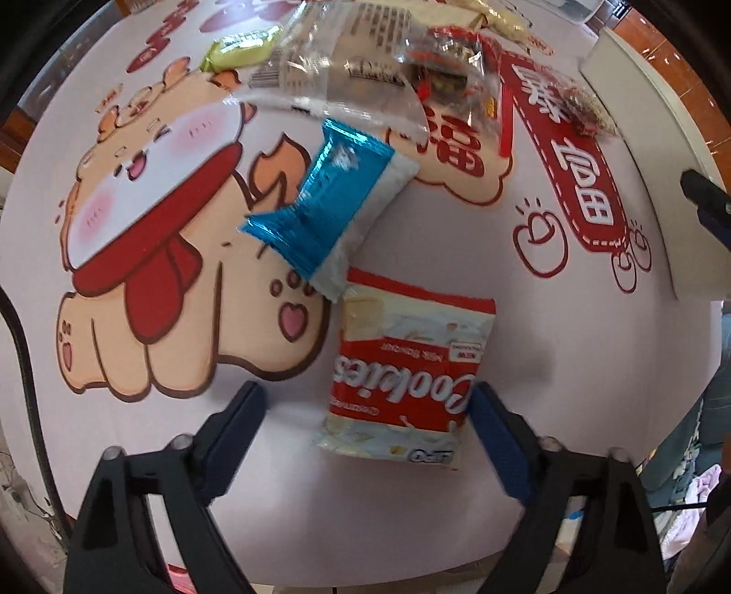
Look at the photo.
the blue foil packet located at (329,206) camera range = 10 centimeters
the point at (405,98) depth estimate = 11 centimeters
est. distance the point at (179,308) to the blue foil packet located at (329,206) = 8 centimeters
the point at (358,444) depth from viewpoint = 10 centimeters
